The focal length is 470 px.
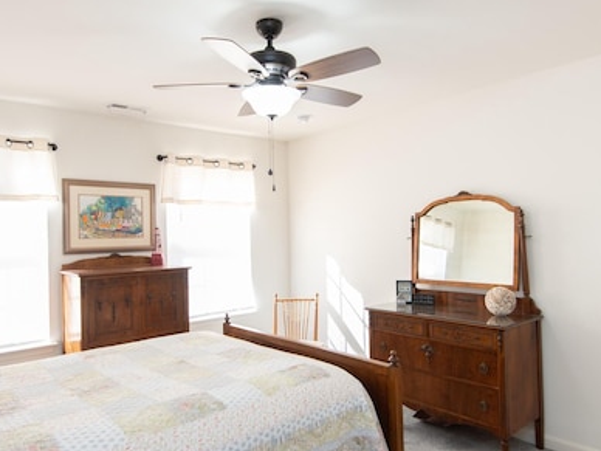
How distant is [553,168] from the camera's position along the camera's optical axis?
10.5ft

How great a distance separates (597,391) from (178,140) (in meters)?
3.87

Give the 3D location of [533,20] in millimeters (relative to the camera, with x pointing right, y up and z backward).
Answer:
(1194, 1046, -2459)

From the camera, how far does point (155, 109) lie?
394 centimetres

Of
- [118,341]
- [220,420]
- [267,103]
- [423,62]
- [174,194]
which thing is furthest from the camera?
[174,194]

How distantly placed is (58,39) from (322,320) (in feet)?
11.2

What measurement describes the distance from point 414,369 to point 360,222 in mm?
1583

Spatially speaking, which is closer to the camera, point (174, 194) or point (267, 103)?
point (267, 103)

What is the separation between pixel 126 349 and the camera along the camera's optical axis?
2.74 meters

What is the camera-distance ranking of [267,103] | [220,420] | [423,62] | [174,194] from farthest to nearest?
[174,194], [423,62], [267,103], [220,420]

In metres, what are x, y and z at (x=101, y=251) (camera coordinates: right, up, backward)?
(-1.69, -0.23, -4.00)

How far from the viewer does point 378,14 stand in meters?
2.34

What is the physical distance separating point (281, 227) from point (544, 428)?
10.2 ft

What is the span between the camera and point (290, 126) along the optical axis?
4.60 metres

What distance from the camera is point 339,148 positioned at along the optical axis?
4728 millimetres

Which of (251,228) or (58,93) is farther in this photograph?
(251,228)

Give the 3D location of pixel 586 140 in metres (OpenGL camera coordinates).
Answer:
(1.82, 0.54, -3.05)

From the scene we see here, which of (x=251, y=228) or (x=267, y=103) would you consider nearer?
(x=267, y=103)

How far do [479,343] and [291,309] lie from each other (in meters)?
2.20

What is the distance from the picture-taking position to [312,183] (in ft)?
16.5

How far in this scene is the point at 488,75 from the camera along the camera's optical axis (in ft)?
10.7

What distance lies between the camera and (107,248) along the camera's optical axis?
13.2 ft

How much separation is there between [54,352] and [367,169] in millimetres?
3087
